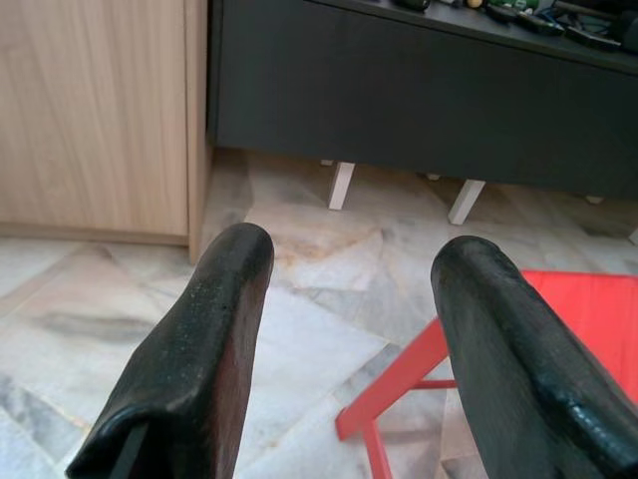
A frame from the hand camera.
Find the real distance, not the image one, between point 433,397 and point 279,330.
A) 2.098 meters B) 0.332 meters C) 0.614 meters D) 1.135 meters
B)
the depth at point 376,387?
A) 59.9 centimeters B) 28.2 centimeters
A)
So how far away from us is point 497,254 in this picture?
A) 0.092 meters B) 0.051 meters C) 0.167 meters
A)
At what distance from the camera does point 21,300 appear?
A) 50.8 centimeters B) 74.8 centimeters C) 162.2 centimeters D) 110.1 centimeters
B)
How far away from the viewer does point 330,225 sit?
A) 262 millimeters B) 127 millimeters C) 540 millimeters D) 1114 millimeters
D)
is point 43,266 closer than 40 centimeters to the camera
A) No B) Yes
A)
